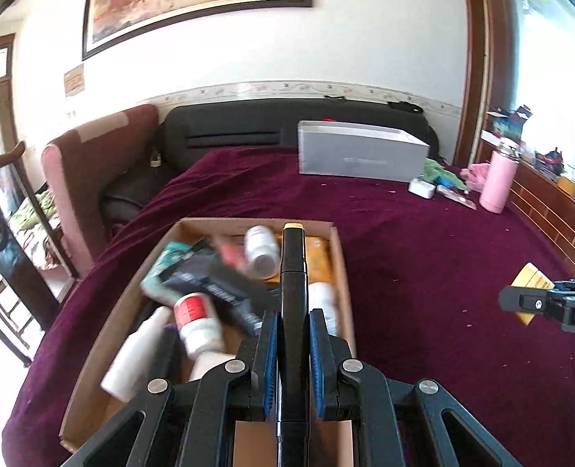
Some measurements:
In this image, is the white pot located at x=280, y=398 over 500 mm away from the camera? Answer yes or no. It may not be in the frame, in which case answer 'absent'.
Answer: absent
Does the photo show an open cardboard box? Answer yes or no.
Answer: Yes.
